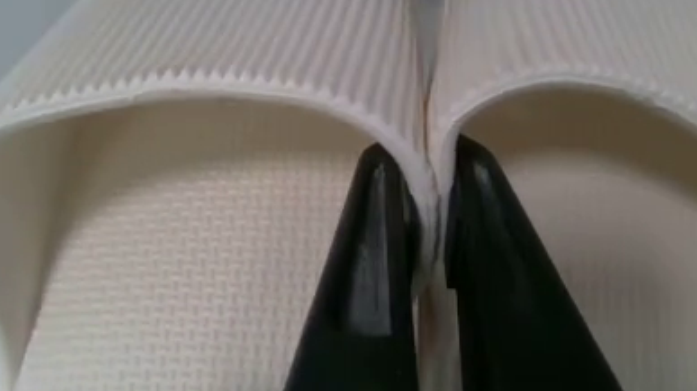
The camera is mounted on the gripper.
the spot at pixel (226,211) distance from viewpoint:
0.14 m
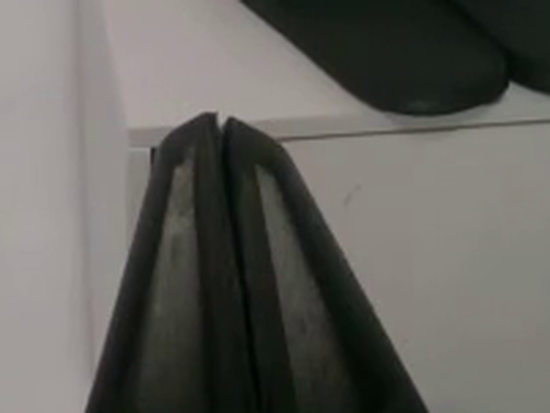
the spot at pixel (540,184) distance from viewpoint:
0.44 m
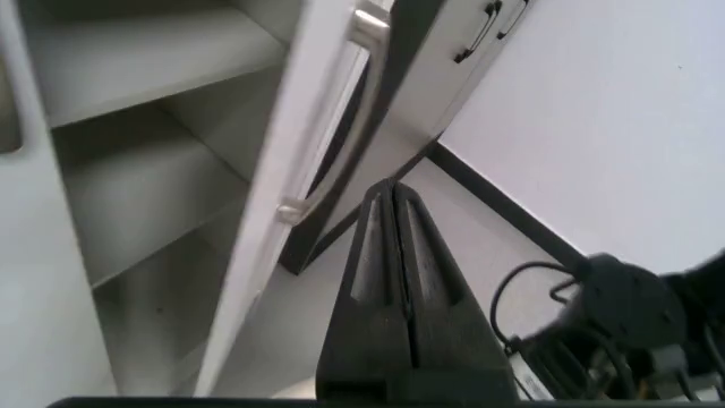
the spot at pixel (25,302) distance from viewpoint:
0.21 m
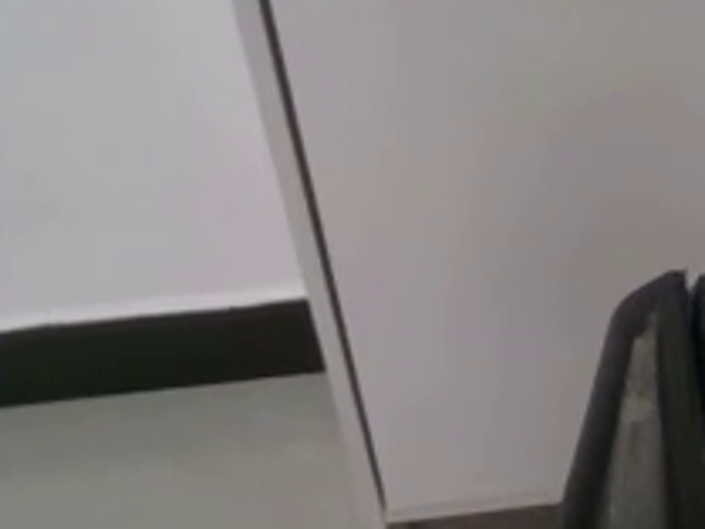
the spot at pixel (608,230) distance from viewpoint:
0.51 m
